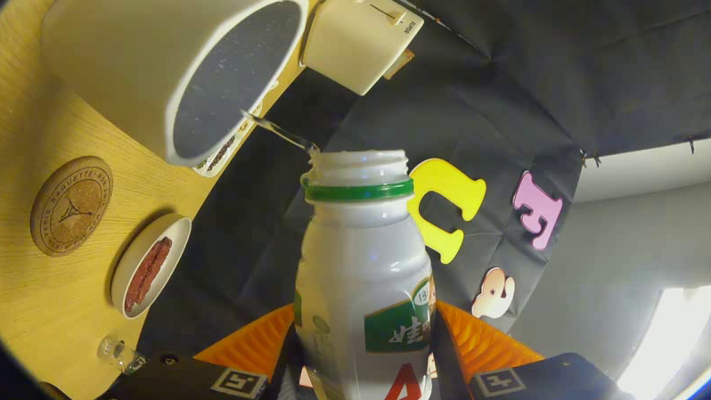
Operator: am i right that the cup at pixel x=175, y=53 is further from camera than point x=390, y=350
Robot: no
Operator: am i right that point x=202, y=180 is further from camera than point x=521, y=253
Robot: no
Operator: am i right that point x=405, y=136 is further from camera than point x=388, y=2
Robot: yes
Operator: How far into the scene is point x=558, y=59, counting from the camera?
Robot: In camera coordinates, point x=558, y=59 has a depth of 815 mm.
Operator: Depth to point x=434, y=147, please.
Robot: Point x=434, y=147 sits 983 mm from the camera.
Operator: how far is point x=558, y=59 from point x=521, y=253 in real life
Robot: As the crow flies, point x=521, y=253 to point x=558, y=59 is 979 mm.
Operator: Using depth, how far is point x=388, y=2 from the cup at pixel x=175, y=53?
Robot: The Euclidean distance from point x=388, y=2 to the cup at pixel x=175, y=53 measures 503 mm.
